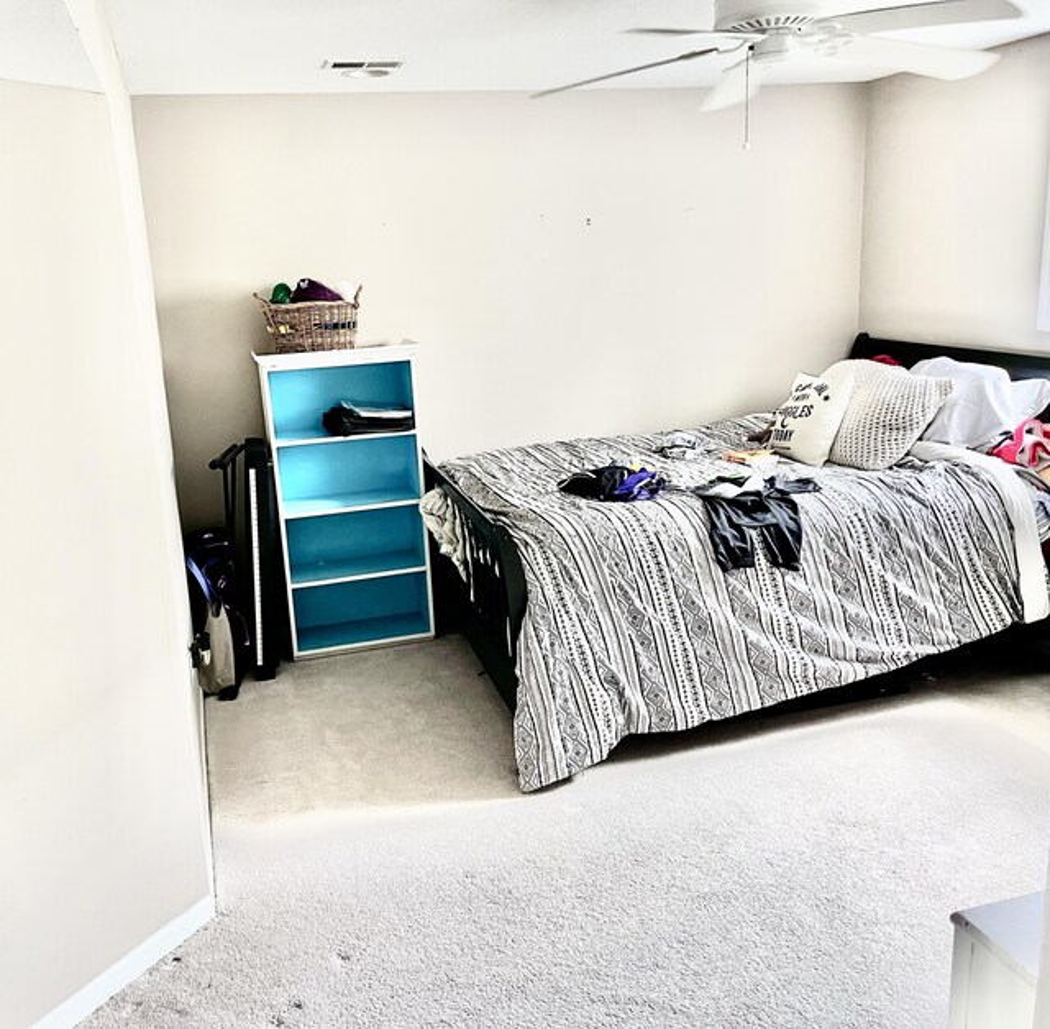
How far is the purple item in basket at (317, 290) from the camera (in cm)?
417.2
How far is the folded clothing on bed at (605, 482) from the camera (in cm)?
364.5
